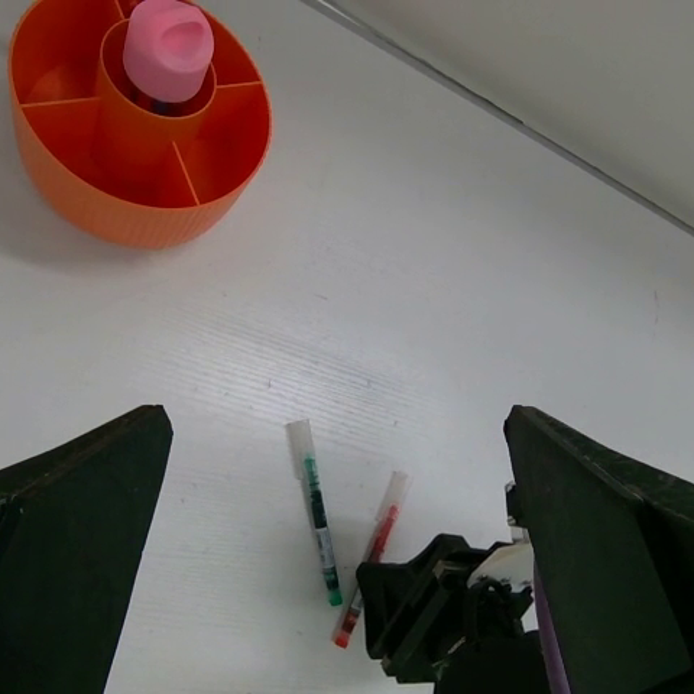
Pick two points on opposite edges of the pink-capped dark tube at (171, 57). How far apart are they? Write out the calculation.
True size ≈ 4.5 cm
Edge pixels: (123, 57), (211, 57)
Size in the image = 211 - 123 = 88 px
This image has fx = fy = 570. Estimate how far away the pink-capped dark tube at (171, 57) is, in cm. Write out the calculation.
Depth = focal length · true size / size in the image = 570 · 4.5 / 88 = 29.1 cm
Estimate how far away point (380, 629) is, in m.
0.382
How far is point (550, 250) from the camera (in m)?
0.620
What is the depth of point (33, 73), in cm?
34.2
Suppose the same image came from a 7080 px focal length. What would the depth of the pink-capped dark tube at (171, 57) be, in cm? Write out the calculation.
Depth = focal length · true size / size in the image = 7080 · 4.5 / 88 = 362.0 cm
